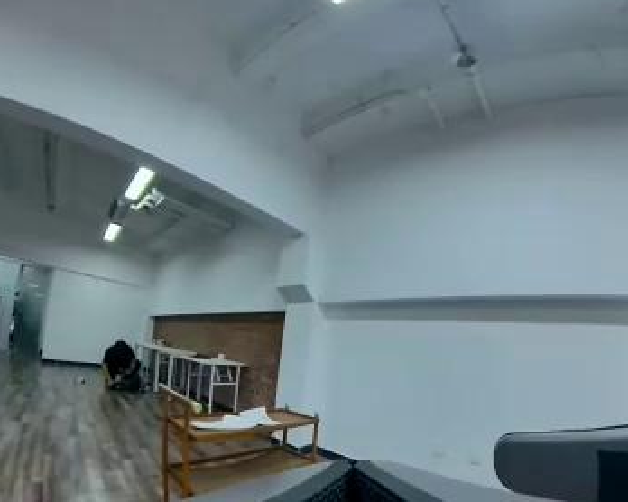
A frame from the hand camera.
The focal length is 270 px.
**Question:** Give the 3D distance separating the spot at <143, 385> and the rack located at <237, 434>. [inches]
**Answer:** 169.5 inches

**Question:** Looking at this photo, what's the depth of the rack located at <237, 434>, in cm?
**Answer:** 85.9 centimeters

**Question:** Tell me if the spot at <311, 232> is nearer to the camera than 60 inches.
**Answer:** no

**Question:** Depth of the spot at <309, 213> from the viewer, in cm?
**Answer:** 281.4 centimeters

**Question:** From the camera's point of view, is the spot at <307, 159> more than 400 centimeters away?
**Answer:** no

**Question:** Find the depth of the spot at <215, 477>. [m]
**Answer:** 0.848 meters

